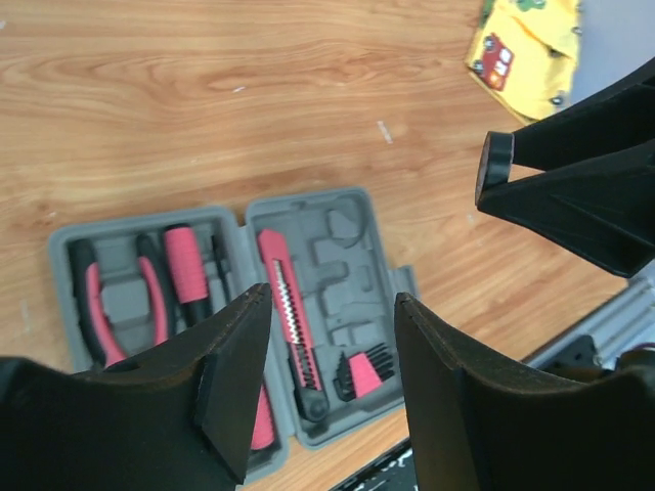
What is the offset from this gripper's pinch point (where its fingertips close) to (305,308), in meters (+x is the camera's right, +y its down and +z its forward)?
(-0.023, 0.030, 0.181)

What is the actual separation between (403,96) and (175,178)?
0.876 feet

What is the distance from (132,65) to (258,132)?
0.108 metres

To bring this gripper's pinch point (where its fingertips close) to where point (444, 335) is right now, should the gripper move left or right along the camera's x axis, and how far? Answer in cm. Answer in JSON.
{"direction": "right", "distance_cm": 2.8}

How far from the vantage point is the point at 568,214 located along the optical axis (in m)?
0.195

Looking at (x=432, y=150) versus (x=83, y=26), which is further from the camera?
(x=432, y=150)

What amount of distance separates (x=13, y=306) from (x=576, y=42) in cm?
76.4

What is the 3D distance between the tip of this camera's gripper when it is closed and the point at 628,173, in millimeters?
135

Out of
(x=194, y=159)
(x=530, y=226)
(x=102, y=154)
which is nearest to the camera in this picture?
(x=530, y=226)

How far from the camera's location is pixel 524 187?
195mm

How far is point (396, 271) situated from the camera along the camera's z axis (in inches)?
14.38

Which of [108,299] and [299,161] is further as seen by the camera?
[299,161]

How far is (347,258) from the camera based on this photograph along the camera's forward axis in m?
0.366

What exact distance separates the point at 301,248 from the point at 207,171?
0.100m

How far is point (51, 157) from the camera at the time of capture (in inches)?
10.80

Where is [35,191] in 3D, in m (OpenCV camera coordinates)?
(-0.202, -0.039, 0.267)

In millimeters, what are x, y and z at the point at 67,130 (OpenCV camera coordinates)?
(-190, -85, 281)

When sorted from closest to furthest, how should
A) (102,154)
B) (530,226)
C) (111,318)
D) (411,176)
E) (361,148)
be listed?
(530,226)
(111,318)
(102,154)
(361,148)
(411,176)

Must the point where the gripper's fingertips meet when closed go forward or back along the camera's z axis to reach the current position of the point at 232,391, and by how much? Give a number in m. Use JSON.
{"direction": "back", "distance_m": 0.055}

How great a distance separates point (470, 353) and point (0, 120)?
0.326m

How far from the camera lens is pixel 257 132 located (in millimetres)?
352

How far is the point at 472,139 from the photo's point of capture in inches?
19.24

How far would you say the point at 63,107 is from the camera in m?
0.282

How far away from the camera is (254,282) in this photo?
309 mm

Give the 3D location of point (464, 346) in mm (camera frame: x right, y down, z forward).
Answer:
(30, 22, 92)

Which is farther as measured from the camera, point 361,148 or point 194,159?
point 361,148

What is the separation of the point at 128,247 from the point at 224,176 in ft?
0.312
